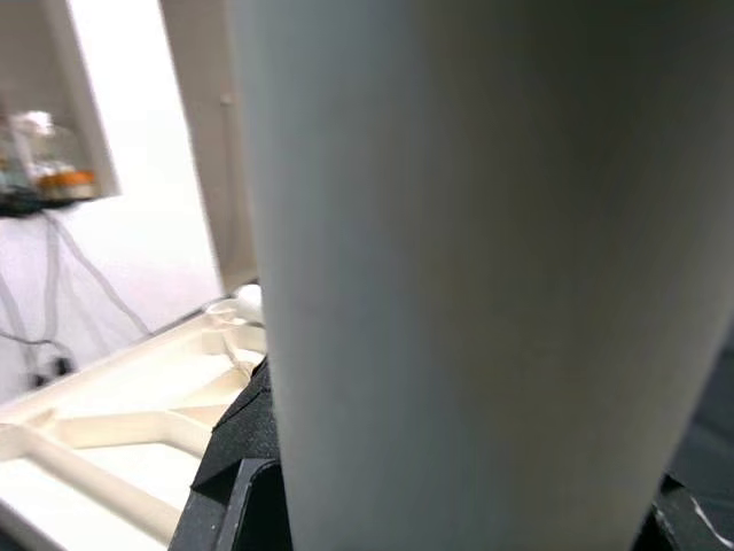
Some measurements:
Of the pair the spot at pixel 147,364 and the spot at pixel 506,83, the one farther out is the spot at pixel 147,364.
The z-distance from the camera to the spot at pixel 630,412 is 2 inches.
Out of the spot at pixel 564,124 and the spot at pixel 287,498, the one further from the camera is the spot at pixel 287,498.
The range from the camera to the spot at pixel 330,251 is 2 inches.
